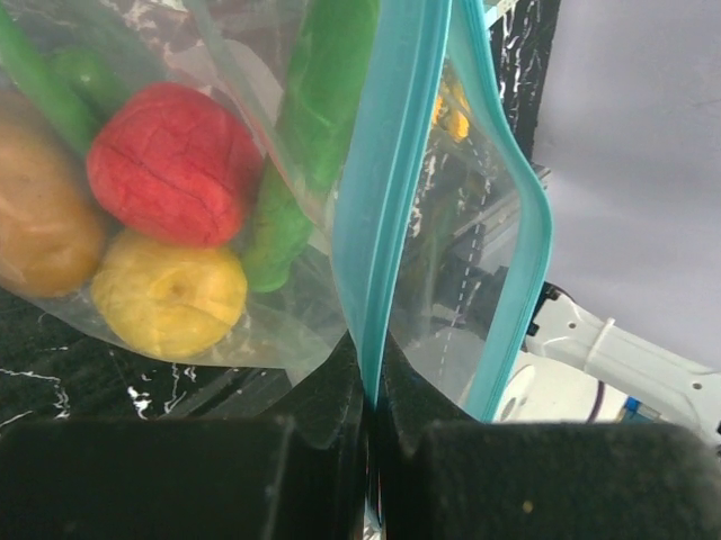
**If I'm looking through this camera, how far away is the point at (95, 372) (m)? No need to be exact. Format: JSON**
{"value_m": 0.32}

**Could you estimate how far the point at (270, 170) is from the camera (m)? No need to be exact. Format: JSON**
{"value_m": 0.22}

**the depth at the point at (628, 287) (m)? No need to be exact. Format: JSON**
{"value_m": 0.77}

